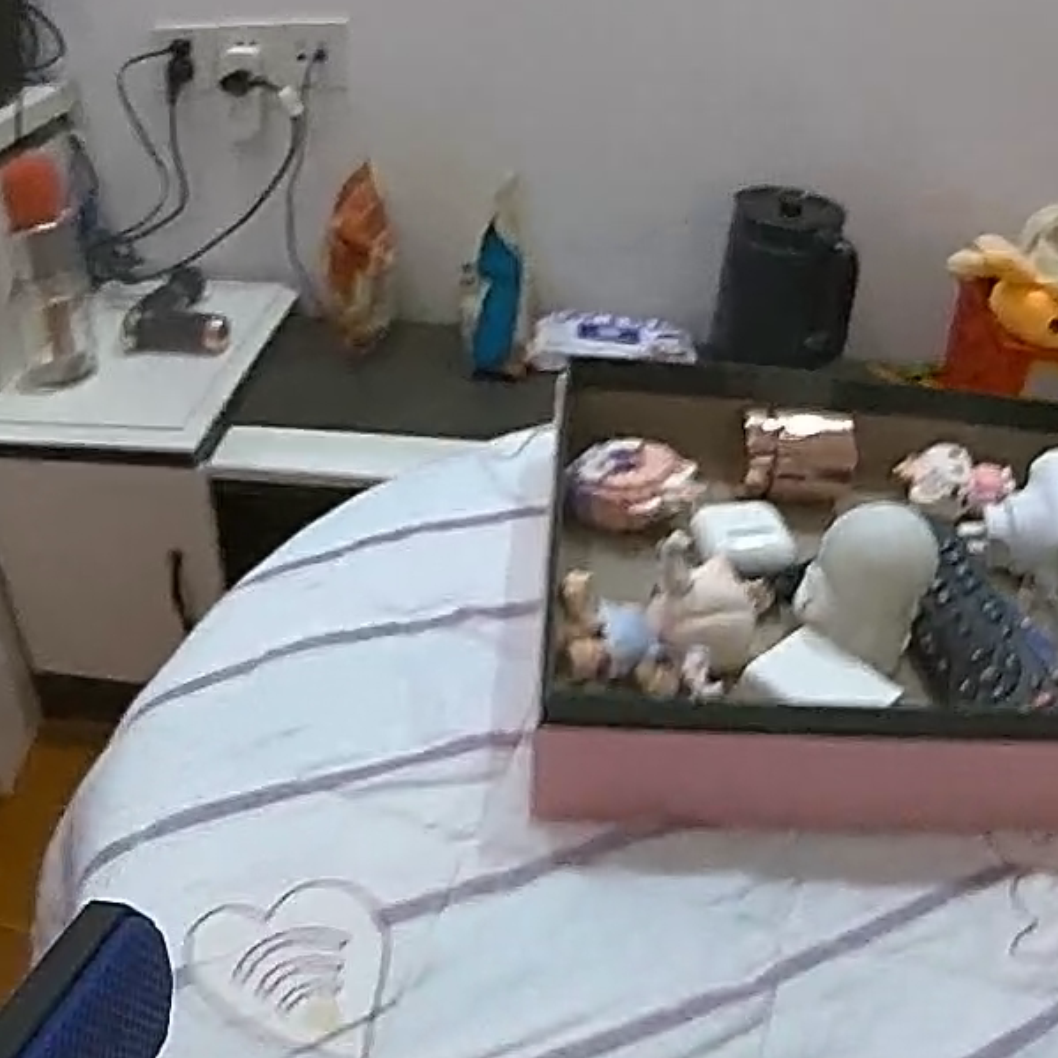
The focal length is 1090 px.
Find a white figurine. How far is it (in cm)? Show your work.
Position in the image: (876, 562)
Edge pixels: (840, 645), (905, 504)
Span in the image = √((905 − 840)² + (645 − 504)²) = 155 px
Physical span ≈ 6.2 cm
Depth = focal length × physical span / span in the image = 1090 × 6.2 / 155 = 43.6 cm
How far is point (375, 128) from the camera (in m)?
1.222
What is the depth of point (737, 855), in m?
0.368
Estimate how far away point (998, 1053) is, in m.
0.310
